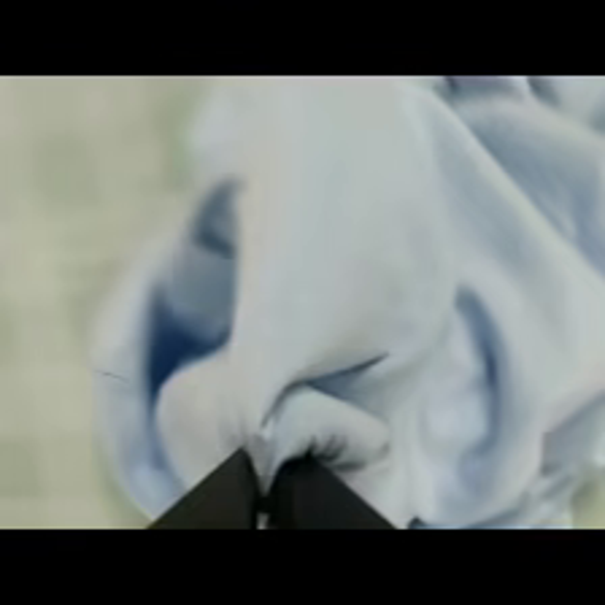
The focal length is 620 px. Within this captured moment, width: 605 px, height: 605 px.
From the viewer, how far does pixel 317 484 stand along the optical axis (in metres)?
0.155

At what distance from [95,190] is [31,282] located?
0.233 ft

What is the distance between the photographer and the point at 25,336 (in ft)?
1.263

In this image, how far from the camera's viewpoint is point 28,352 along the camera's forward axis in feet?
1.263

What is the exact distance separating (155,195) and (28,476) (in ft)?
0.632

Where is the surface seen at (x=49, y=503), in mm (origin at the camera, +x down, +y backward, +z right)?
(104, -385, -132)

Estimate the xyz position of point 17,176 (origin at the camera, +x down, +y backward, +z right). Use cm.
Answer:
(-9.8, -38.0, -15.0)

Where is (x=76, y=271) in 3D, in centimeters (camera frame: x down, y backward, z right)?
(-3.9, -37.1, -11.1)

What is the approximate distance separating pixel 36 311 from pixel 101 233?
0.216 feet

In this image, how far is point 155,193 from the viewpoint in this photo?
0.351m

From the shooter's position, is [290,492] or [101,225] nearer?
[290,492]

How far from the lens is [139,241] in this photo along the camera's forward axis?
0.354m

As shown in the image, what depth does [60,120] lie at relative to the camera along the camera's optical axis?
370 mm

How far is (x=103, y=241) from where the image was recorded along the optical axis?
364 millimetres

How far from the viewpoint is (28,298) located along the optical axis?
38.3cm

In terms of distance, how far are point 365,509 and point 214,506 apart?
3.5 cm

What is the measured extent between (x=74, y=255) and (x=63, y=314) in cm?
3.7

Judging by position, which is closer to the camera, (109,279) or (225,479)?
(225,479)

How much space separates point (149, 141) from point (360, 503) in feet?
0.885

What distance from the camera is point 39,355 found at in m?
0.383

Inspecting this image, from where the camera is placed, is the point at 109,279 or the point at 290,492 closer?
the point at 290,492
